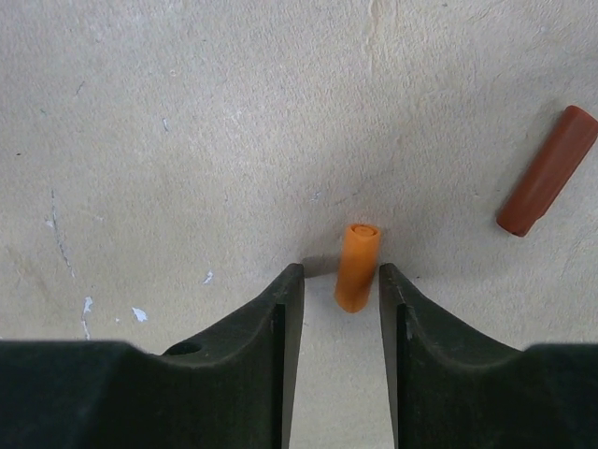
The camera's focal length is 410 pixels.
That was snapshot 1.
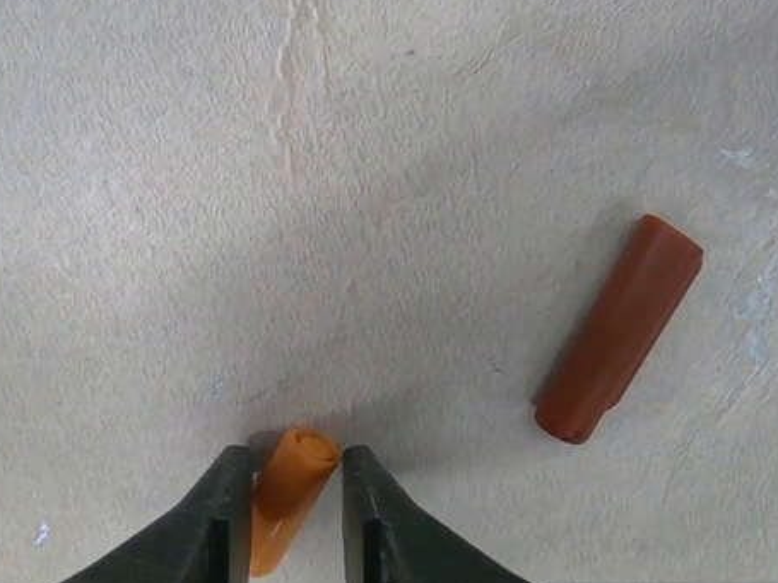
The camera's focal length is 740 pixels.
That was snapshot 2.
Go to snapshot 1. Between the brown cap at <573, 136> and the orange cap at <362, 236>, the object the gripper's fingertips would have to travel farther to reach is the brown cap.
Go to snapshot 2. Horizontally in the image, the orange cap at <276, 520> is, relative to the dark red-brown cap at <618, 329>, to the left.
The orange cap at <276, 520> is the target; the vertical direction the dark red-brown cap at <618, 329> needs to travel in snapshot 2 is down.
